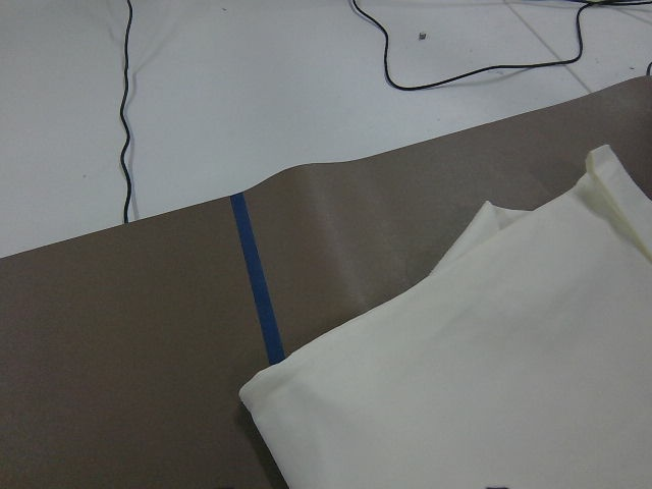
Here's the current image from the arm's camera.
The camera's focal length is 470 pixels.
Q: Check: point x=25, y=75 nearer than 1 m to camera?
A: Yes
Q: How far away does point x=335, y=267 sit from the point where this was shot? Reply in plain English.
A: The distance between the lens and point x=335, y=267 is 0.317 m.
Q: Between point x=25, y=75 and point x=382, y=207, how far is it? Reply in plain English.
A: From point x=382, y=207 to point x=25, y=75 it is 0.576 m.
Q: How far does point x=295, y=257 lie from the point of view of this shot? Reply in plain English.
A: The photo places point x=295, y=257 at a depth of 0.324 m.
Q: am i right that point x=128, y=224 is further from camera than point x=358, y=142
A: No
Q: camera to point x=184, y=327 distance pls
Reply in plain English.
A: The camera is separated from point x=184, y=327 by 0.303 m.
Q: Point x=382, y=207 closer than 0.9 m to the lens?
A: Yes
